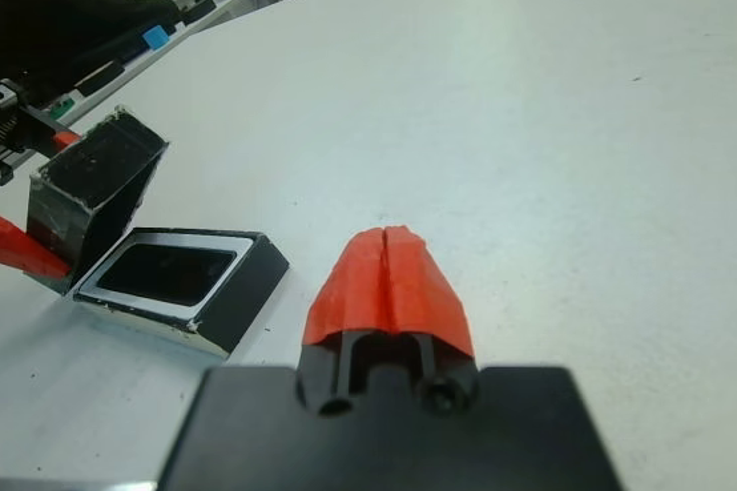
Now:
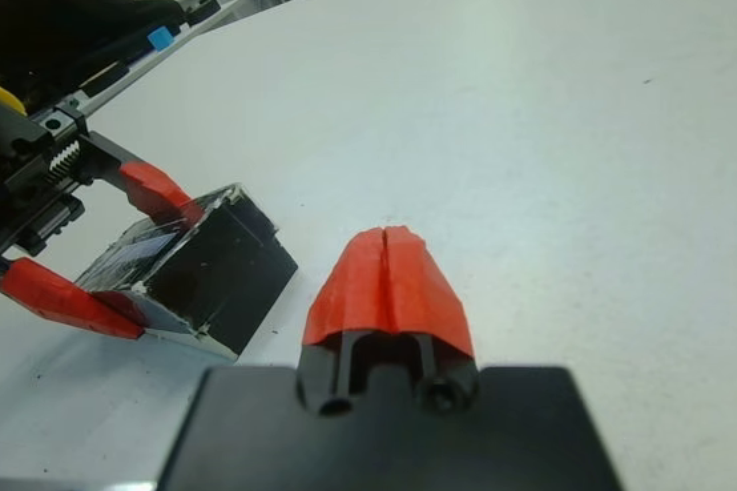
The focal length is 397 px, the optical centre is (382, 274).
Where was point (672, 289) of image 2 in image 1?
[659, 284]
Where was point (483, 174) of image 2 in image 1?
[475, 172]
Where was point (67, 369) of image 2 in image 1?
[60, 368]
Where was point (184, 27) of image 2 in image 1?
[179, 26]
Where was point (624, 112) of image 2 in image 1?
[614, 109]
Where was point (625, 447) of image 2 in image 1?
[611, 441]
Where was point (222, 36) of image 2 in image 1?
[217, 35]
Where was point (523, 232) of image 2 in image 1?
[513, 229]
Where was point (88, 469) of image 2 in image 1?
[80, 466]
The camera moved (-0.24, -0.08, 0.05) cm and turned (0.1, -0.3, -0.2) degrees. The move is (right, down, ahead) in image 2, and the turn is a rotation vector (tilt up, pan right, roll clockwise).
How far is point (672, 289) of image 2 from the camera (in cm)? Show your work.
In image 1: (659, 284)
Lens distortion: small
Without the rotation = (659, 284) rotated by (-0.1, 0.3, 0.2) degrees = (662, 286)
Parallax in x = 662 - 672 = -10 px
Pixels from centre = 662 - 382 = 280 px
Depth = (focal length × move right - pixels from centre × move ahead) / parallax = (397 × (-0.24) - 280 × 0.05) / (-10) = (-95.28 - 14) / (-10) = -109.28 / (-10) = 10.9 cm
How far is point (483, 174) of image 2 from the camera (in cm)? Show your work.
In image 1: (475, 172)
Lens distortion: small
Without the rotation = (475, 172) rotated by (-0.1, 0.3, 0.2) degrees = (478, 173)
Parallax in x = 478 - 483 = -5 px, too small to triangulate
Depth by eye ≈ 17.0 cm
